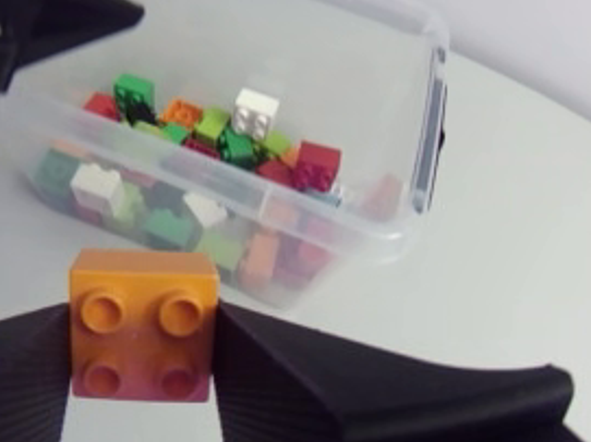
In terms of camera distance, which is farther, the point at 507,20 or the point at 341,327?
the point at 507,20

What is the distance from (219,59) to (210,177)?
0.199 metres

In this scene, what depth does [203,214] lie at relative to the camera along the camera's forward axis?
26.9cm

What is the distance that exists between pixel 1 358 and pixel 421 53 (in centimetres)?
31.8

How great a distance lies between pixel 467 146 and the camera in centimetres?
49.6

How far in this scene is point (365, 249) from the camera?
0.216m

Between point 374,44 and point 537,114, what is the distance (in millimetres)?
331

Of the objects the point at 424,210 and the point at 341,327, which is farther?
the point at 341,327

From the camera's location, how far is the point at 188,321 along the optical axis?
0.310 feet

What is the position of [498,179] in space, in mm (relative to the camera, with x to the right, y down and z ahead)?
(213, -38, 483)

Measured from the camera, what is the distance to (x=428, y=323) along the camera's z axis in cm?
39.1

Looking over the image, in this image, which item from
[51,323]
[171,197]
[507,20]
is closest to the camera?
[51,323]

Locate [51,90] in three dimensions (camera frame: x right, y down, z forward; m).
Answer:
(-0.196, -0.108, 0.359)

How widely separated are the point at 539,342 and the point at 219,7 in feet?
1.280

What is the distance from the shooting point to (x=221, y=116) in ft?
1.344

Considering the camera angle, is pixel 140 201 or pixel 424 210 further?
pixel 140 201

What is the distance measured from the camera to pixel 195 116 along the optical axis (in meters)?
0.419

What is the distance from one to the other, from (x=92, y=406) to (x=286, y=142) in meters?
0.254

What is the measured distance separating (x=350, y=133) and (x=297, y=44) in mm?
87

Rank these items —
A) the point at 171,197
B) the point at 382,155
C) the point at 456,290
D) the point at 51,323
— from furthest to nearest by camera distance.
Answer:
the point at 456,290
the point at 382,155
the point at 171,197
the point at 51,323

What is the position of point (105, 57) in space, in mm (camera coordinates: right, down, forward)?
(-165, -147, 403)

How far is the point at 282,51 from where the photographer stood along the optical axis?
14.00 inches

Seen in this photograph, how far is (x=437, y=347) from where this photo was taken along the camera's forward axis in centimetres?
38.3
